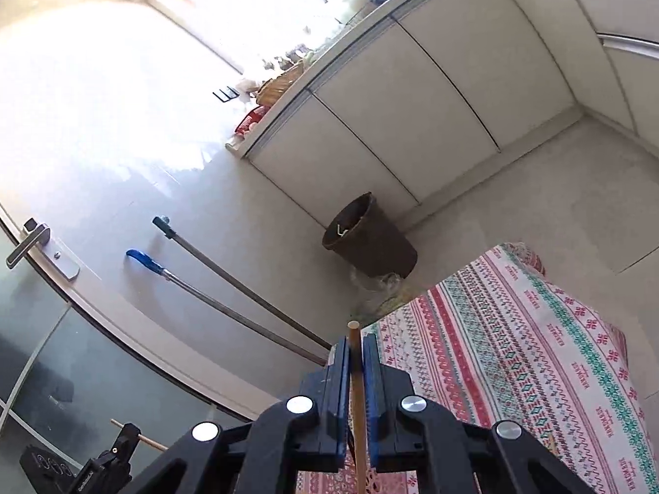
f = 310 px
Q: Which side of the image centre has room free of the cloth located at column 494, row 344, right or left?
A: Left.
Q: If the camera pans left, will the cloth located at column 494, row 344 drift toward the middle of the frame?
A: No.
